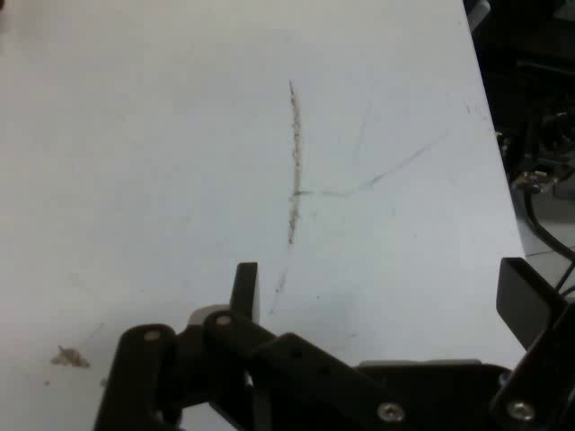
Range to the spot at (26,273)? Round it.
Answer: Around 27 cm.
how far between the spot at (26,273) and the spot at (87,262)
Round it.
Answer: Around 3 cm.
If I drew a straight line from the spot at (165,245) to the spot at (26,373), how long would it be? Round it.
Answer: Around 9 cm.
